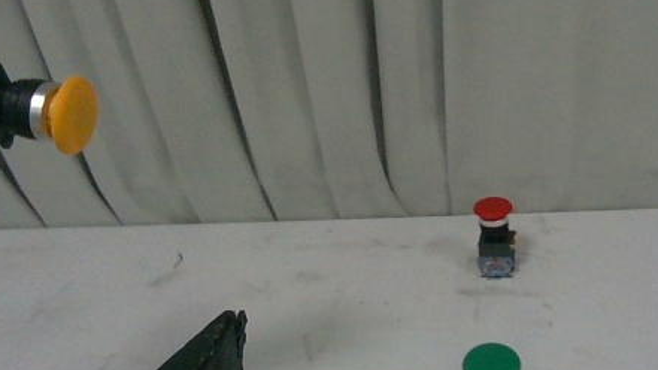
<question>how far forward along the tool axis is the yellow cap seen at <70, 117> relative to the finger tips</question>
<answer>~7.6 inches</answer>
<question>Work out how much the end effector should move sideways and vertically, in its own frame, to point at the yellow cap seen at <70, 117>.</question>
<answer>left 7.0 inches and down 1.9 inches</answer>
